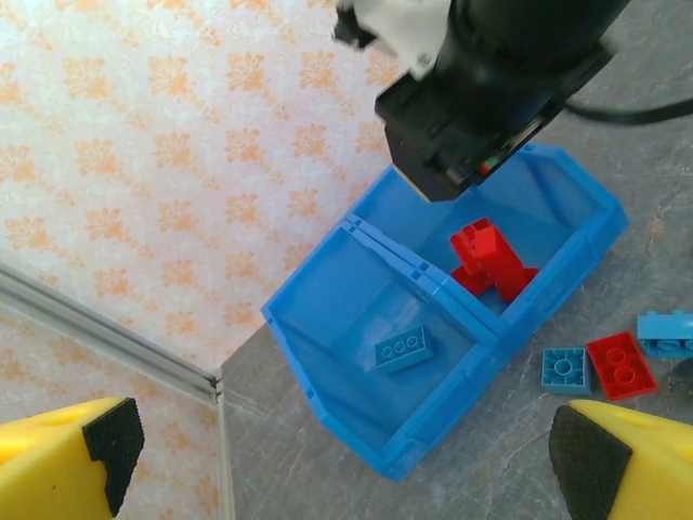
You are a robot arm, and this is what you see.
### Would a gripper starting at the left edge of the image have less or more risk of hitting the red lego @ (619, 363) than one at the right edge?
less

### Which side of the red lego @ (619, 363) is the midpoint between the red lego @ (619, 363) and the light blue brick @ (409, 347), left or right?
left

